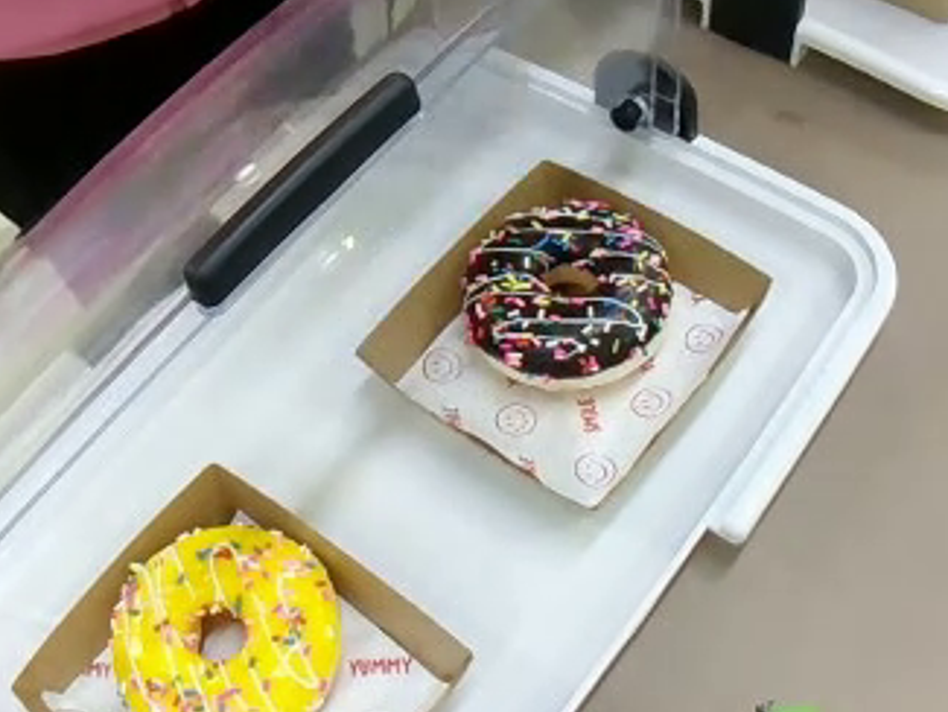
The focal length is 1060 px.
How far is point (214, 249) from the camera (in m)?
0.285
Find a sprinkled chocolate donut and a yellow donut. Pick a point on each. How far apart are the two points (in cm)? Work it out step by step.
Sprinkled chocolate donut: pixel (567, 296), depth ≈ 45.3 cm
Yellow donut: pixel (255, 576), depth ≈ 40.8 cm
Difference in the image plane ≈ 17.2 cm
Depth difference = 45.3 - 40.8 = 4.5 cm
Distance = √(difference in the image plane² + depth difference²) = √(17.2² + 4.5²) = 17.8 cm
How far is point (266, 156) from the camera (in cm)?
30.3
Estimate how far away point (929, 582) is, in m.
0.414
